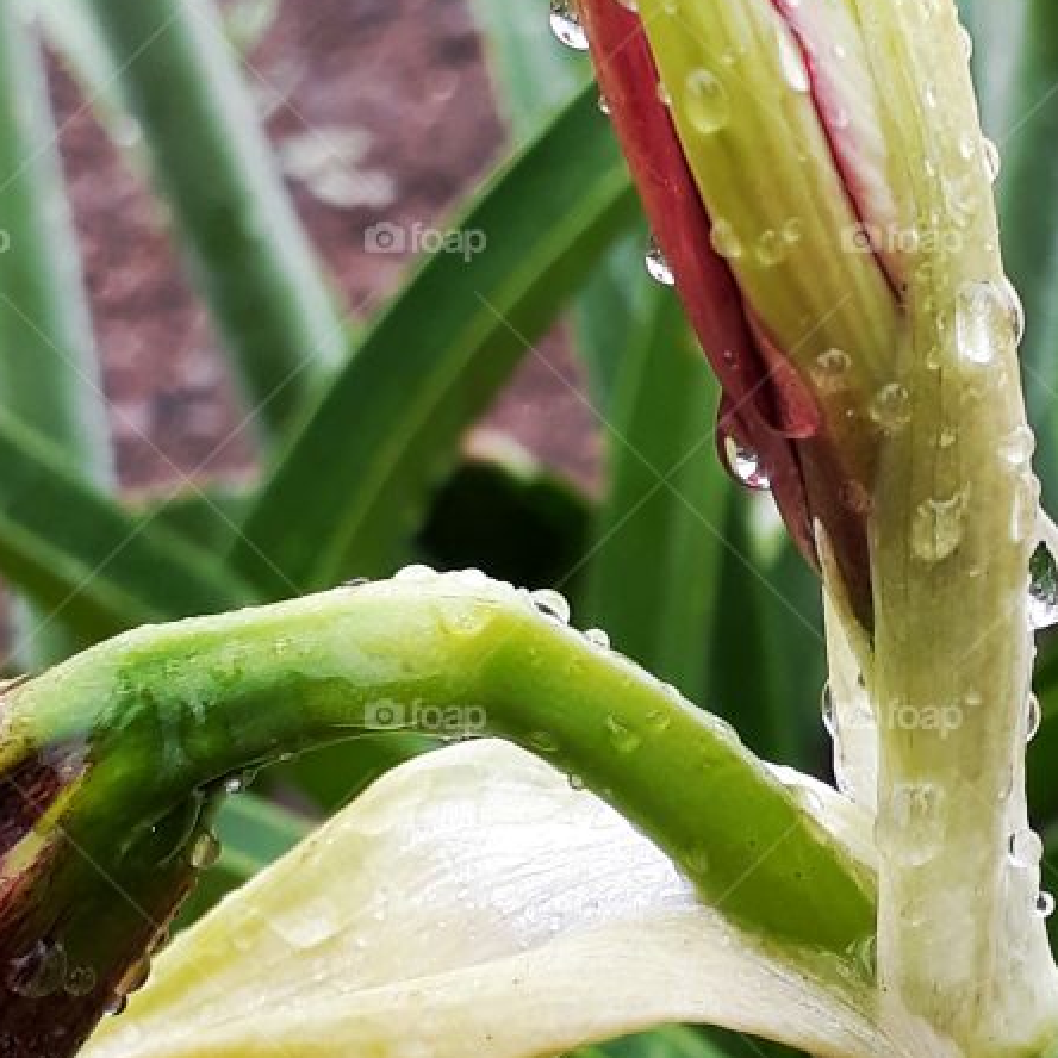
The curled petal seen at <432, 978> is how far from the camera? Measure in centimeters. Tell me briefly. 29.0 centimeters.
